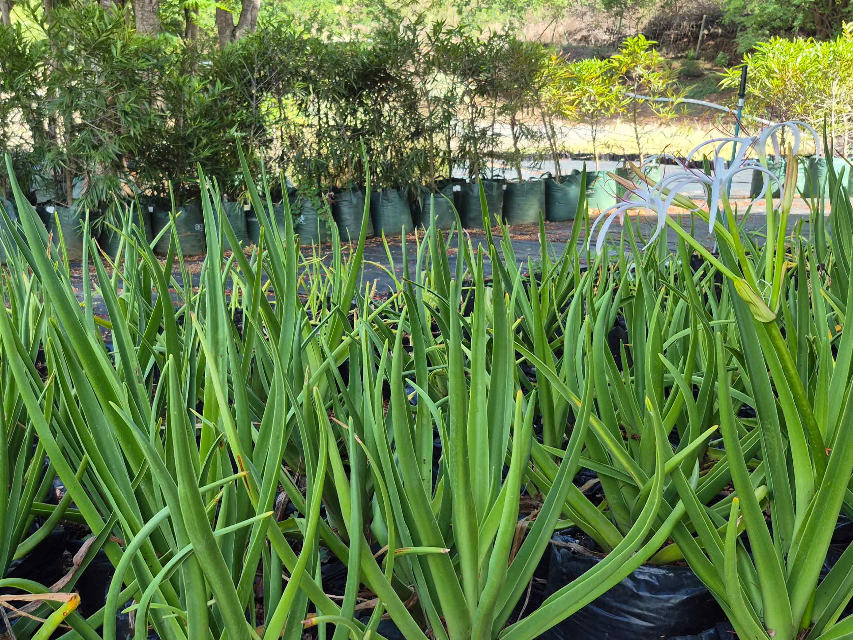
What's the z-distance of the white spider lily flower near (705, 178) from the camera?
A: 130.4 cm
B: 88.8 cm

B

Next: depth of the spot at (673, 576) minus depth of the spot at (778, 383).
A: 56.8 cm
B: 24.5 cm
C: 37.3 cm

B

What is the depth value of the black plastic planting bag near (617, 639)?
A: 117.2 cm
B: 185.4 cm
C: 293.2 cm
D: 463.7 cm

A

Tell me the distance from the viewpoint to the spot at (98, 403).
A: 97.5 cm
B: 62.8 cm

A

